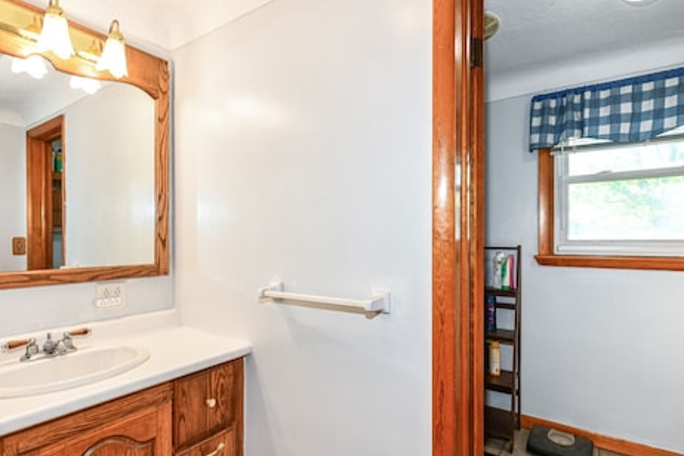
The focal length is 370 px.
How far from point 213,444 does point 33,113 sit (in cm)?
143

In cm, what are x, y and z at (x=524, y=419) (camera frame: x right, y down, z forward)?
(120, 126, 248)

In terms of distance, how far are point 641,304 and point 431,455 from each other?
70.9 inches

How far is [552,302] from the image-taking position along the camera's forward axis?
2.42 metres

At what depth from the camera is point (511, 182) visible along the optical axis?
2.58m

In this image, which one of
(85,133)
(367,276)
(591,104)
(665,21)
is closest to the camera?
(367,276)

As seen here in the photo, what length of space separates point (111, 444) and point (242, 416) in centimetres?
51

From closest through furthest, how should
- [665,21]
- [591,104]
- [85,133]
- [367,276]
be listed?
[367,276] < [85,133] < [665,21] < [591,104]

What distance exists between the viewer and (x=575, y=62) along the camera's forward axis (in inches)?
91.0

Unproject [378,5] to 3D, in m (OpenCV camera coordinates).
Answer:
(0.11, -0.70, 1.18)

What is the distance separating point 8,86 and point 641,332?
3.20m

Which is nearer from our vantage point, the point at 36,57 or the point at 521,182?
the point at 36,57

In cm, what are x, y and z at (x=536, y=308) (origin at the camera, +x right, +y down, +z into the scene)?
(127, 53, 247)

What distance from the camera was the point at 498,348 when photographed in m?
2.43

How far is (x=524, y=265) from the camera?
99.2 inches

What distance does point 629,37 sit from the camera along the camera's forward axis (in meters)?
2.05

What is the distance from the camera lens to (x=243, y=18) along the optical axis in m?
1.52

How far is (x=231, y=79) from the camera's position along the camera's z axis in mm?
1551

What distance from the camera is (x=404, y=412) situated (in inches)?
44.4

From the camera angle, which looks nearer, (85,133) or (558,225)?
(85,133)

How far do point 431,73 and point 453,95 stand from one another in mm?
95

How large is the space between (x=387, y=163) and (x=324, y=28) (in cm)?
54
